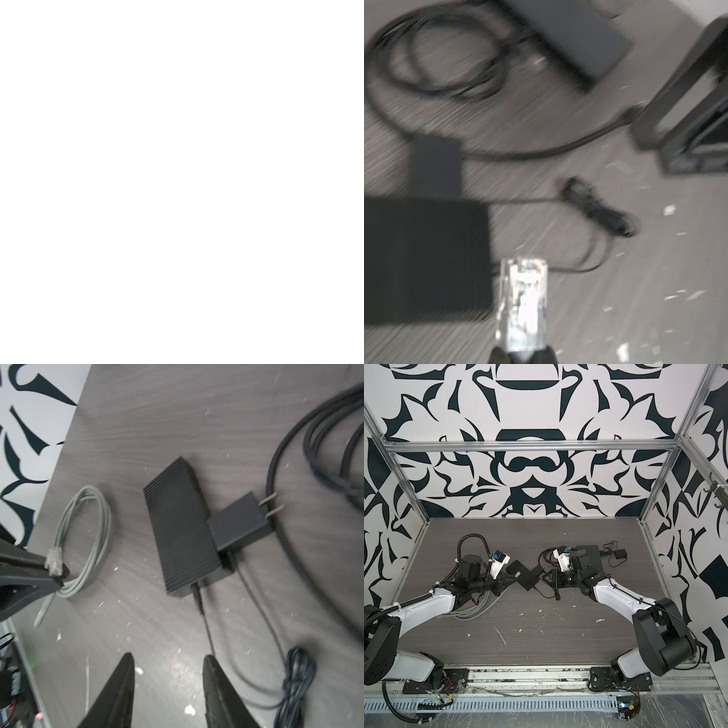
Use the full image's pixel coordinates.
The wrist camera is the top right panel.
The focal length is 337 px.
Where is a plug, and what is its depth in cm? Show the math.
Location: (522, 300)
Edge pixels: (498, 307), (546, 309)
Span in pixels = sqrt((546 - 498)**2 + (309 - 307)**2) = 48 px
True span ~ 1.3 cm
Depth = focal length * true span / span in pixels = 337 * 1.3 / 48 = 9.1 cm
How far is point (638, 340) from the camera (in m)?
0.243
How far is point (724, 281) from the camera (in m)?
0.300
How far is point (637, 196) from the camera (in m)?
0.314
